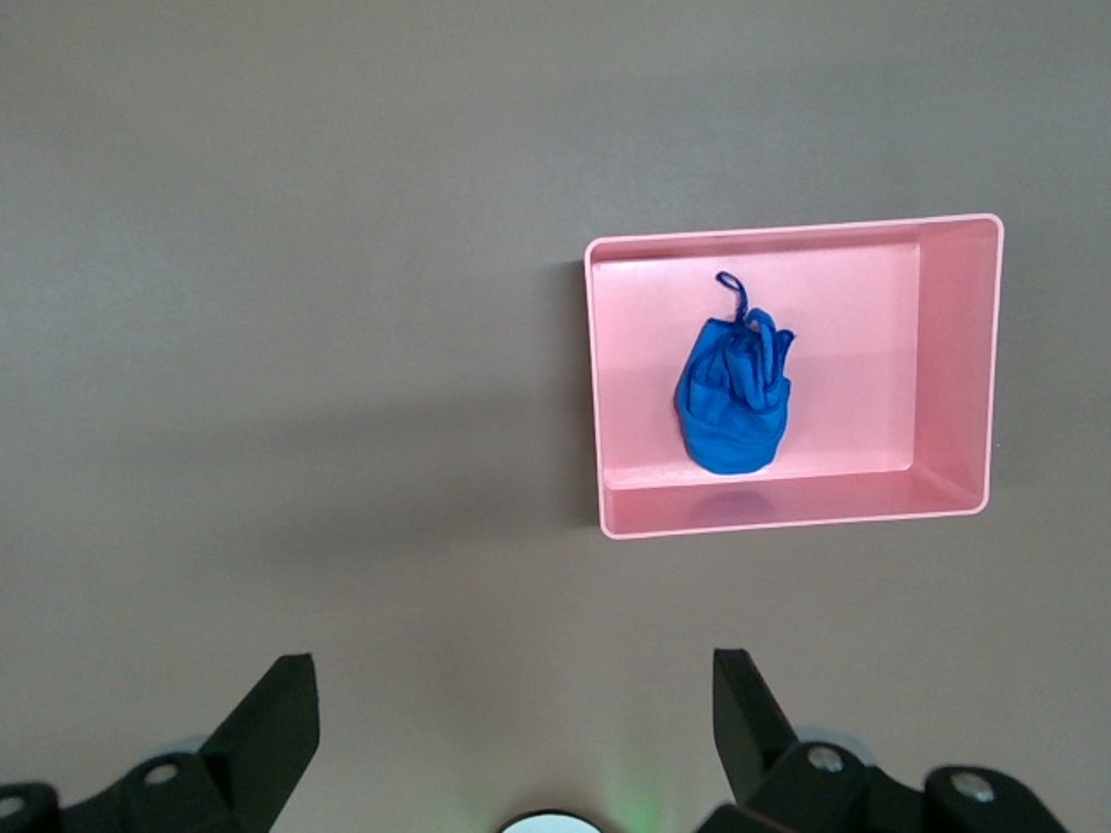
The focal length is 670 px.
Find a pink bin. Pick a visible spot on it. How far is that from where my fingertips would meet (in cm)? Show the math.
Where the fingertips would meet: pixel (515, 663), depth ≈ 16.4 cm
Pink bin: pixel (889, 304), depth ≈ 61.1 cm
Ahead = object depth - fingertip depth = 61.1 - 16.4 = 44.7 cm
Right of the fingertips ≈ 31.2 cm
Down from the fingertips ≈ -16.5 cm
Straight-line distance = √(ahead² + right² + down²) = √(44.7² + 31.2² + (-16.5)²) = 57.0 cm
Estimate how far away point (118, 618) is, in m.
0.672
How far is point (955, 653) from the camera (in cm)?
67.9
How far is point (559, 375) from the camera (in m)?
0.624
